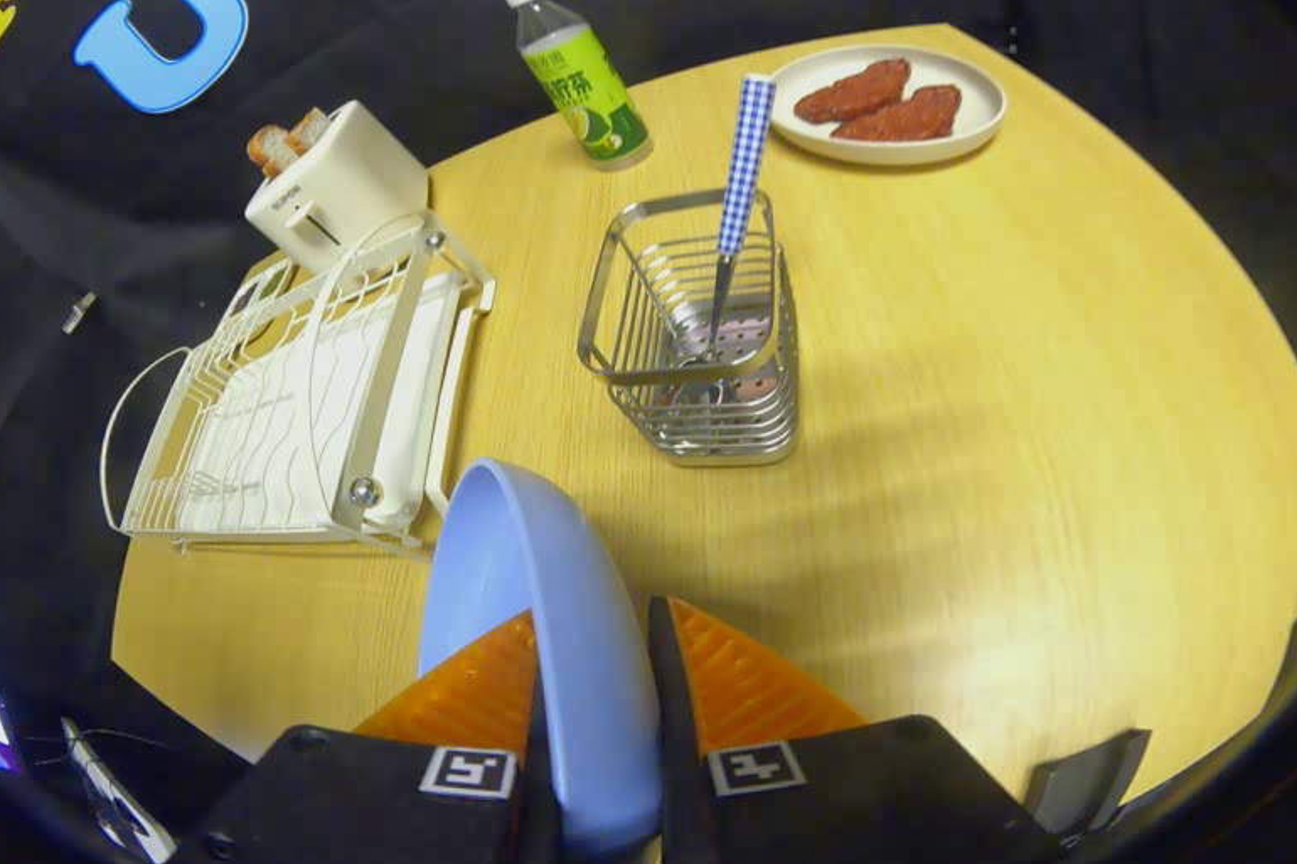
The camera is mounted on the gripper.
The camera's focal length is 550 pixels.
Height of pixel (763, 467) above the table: 0in
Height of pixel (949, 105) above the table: 1in
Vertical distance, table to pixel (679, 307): 1in
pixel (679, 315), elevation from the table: 1in
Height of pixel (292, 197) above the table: 6in
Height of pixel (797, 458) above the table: 0in
